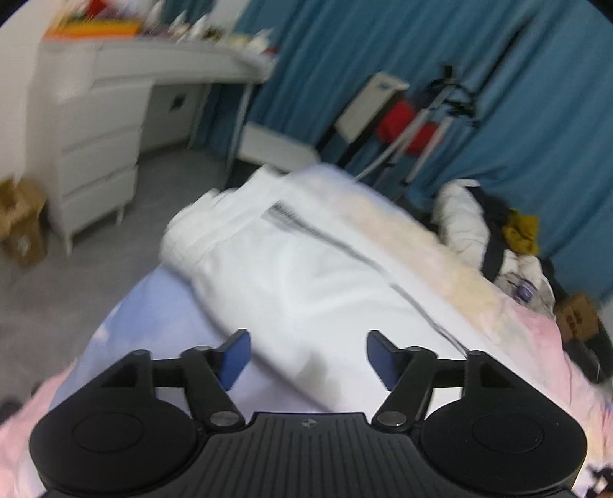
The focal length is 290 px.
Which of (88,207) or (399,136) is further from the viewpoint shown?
(399,136)

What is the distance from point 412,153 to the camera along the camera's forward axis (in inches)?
55.22

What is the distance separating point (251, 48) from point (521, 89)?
1.51 metres

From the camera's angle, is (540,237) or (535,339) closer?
(535,339)

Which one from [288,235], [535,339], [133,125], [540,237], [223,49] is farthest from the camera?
[540,237]

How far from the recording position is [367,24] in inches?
44.72

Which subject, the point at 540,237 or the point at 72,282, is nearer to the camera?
the point at 72,282

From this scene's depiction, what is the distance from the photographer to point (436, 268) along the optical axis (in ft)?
1.80

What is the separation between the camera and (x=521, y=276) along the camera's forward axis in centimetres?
103.8

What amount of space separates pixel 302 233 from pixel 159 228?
1139 mm

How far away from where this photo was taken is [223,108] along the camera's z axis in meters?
1.65

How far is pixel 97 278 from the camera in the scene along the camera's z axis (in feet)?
2.95

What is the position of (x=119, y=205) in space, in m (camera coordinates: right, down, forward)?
(-0.811, -0.260, 1.020)

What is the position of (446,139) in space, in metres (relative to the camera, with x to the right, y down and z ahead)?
(0.752, -0.691, 1.324)

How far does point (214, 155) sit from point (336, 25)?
1210 mm

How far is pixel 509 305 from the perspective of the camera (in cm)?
60.9

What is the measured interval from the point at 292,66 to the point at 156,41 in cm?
97.3

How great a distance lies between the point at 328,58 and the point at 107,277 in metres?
1.57

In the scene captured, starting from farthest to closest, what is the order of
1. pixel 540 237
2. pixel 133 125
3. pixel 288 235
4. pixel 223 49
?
pixel 540 237, pixel 223 49, pixel 133 125, pixel 288 235

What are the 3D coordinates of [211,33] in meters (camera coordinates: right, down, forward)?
(-0.487, -1.174, 1.029)

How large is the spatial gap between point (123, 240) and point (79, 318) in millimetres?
434

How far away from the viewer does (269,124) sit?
1635 millimetres

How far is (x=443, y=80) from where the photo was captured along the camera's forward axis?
1028mm
